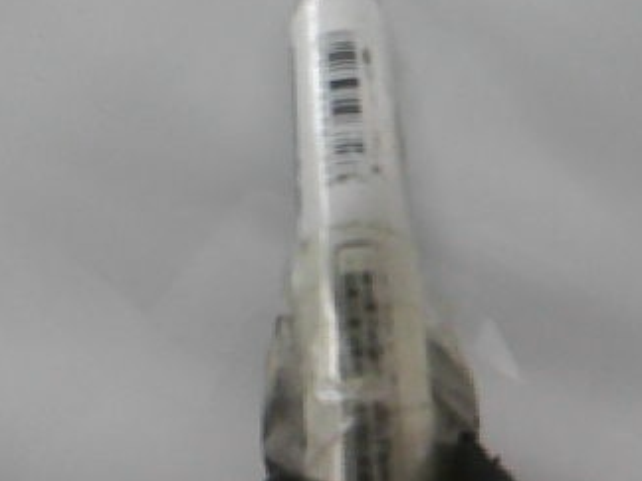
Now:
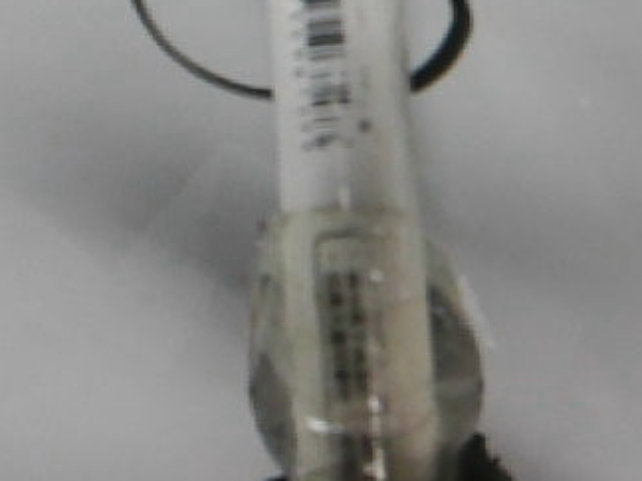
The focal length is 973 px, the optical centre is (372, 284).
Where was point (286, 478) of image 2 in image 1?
moved
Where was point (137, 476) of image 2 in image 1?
[203, 441]
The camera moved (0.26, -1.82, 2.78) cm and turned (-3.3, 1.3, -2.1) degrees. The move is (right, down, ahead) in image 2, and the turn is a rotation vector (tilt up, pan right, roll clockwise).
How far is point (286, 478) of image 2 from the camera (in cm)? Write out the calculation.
In image 1: it moved, so can't triangulate
Estimated depth ≈ 11.0 cm
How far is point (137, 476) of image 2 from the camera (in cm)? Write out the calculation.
In image 1: (203, 441)
Lens distortion: small
Without the rotation = (203, 441) rotated by (3.3, -1.3, 2.1) degrees = (177, 378)
Disparity in y = 378 − 476 = -98 px
Pixels from centre = 378 − 284 = 94 px
Depth = (focal length × move down − pixels from centre × move ahead) ÷ disparity = (973 × (-1.82) − 94 × 2.78) ÷ (-98) = (-1770.86 − 261.32) ÷ (-98) = -2032.18 ÷ (-98) = 20.7 cm
